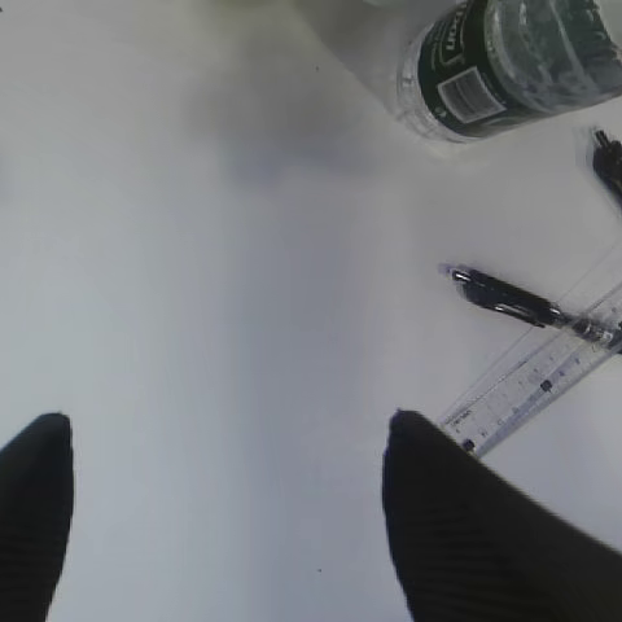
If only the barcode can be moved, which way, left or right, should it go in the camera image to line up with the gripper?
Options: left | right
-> left
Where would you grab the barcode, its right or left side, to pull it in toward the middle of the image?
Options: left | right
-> left
